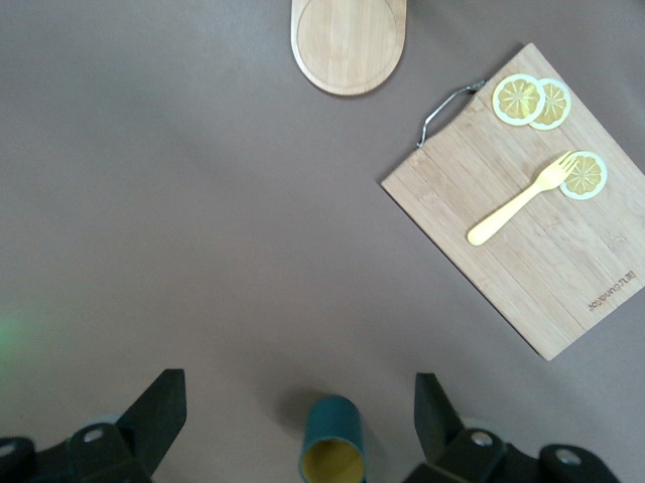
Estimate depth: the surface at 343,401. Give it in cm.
About 54.9 centimeters.
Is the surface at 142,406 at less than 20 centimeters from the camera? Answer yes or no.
Yes.
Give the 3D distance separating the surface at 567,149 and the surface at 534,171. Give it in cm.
About 4.7 centimeters.
